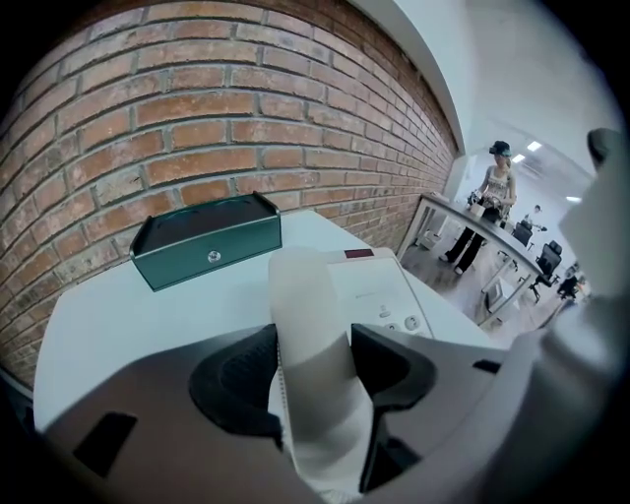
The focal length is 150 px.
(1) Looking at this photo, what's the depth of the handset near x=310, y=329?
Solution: 8.6 centimetres.
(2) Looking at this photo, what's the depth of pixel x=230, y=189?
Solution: 30.0 centimetres.
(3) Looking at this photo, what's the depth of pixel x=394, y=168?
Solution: 64.8 centimetres.
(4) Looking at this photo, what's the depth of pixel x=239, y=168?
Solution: 28.7 centimetres.
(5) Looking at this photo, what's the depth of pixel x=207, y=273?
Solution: 22.0 centimetres.
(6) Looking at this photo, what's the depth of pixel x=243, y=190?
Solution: 32.0 centimetres.
